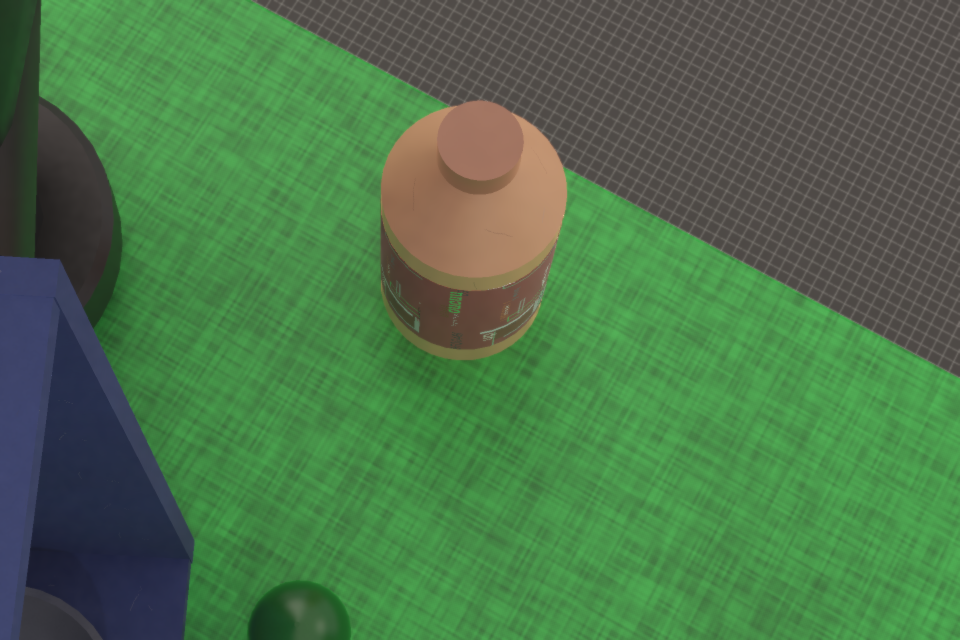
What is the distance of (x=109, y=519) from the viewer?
2.167ft

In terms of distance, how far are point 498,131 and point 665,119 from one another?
0.858m

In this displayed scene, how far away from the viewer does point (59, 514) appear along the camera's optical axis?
2.153 ft

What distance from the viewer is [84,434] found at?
0.545m

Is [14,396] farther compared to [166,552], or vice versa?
[166,552]

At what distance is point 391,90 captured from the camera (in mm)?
804

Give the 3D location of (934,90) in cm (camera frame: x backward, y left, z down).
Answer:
(-150.0, -36.9, -18.6)

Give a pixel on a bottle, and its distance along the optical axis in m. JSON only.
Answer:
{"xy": [469, 229], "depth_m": 0.657}

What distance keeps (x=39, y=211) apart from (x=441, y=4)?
0.811 m

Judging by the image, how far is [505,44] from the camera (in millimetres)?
1493

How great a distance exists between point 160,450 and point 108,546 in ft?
0.177

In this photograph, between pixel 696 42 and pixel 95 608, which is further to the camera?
pixel 696 42

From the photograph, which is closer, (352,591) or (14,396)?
(14,396)

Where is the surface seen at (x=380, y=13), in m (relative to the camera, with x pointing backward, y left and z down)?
(-1.495, 0.081, -0.248)

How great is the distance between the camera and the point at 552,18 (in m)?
1.502

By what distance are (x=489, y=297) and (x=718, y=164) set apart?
31.76 inches

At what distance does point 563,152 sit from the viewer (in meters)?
1.466

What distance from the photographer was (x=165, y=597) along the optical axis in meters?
0.721
